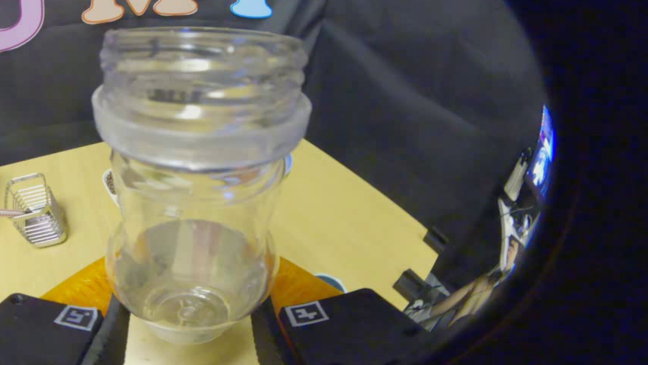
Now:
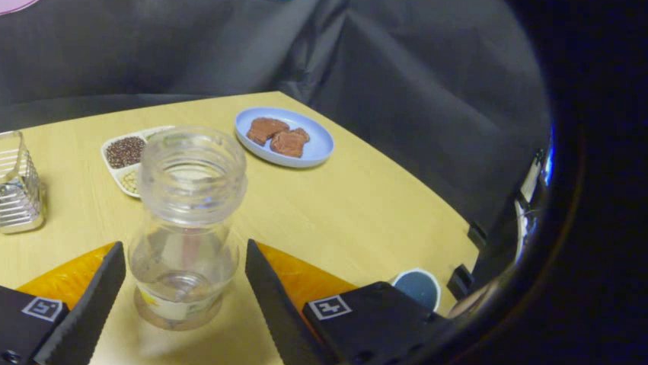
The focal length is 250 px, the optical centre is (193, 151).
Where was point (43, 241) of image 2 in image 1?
[68, 251]
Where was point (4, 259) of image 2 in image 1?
[37, 269]
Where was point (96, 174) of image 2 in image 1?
[102, 199]
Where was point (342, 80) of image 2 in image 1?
[318, 89]
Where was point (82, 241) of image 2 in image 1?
[97, 250]
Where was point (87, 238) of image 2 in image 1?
[100, 247]
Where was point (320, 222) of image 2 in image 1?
[275, 231]
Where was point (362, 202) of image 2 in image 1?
[316, 212]
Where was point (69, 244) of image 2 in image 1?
[88, 253]
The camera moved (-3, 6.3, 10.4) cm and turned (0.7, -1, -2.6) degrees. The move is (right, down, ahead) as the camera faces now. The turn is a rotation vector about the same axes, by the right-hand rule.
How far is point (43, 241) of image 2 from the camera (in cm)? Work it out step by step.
Match in image 1: (68, 251)
Lens distortion: too large to triangulate
Depth ≈ 24.3 cm
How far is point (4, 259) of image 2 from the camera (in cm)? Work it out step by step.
Match in image 1: (37, 269)
Lens distortion: too large to triangulate
Depth ≈ 20.4 cm
